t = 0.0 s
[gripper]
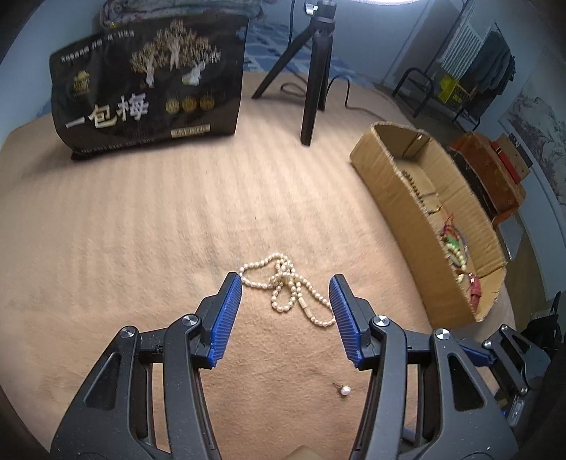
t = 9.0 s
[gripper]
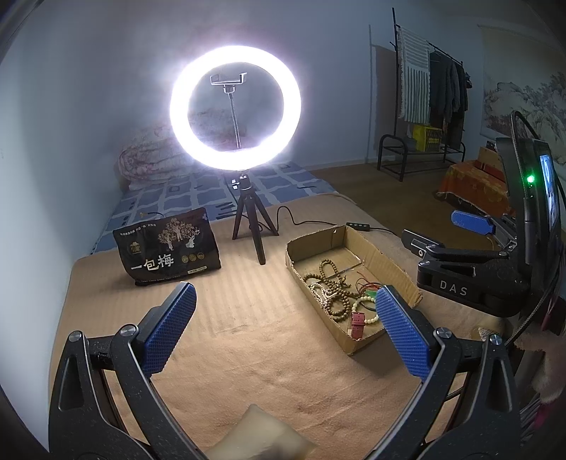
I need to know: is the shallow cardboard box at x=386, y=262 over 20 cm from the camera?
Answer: Yes.
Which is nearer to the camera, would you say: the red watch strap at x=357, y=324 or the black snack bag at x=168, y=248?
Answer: The red watch strap.
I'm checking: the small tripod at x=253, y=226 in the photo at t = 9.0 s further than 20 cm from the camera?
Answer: Yes.
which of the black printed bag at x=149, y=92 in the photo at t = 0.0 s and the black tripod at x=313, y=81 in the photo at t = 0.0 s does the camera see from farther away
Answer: The black tripod.
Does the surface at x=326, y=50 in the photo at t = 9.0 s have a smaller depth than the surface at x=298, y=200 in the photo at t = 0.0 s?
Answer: No.
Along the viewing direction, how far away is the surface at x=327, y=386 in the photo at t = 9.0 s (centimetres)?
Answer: Approximately 25.8 cm.
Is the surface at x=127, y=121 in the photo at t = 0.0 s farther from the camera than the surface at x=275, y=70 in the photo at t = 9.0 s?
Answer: No.
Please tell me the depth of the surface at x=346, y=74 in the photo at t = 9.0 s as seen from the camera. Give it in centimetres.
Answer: Approximately 160.4 cm.
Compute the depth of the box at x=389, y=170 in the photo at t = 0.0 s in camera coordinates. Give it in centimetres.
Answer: Approximately 20.6 cm.
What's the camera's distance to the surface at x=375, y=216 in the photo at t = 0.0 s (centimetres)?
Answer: Approximately 24.2 cm.
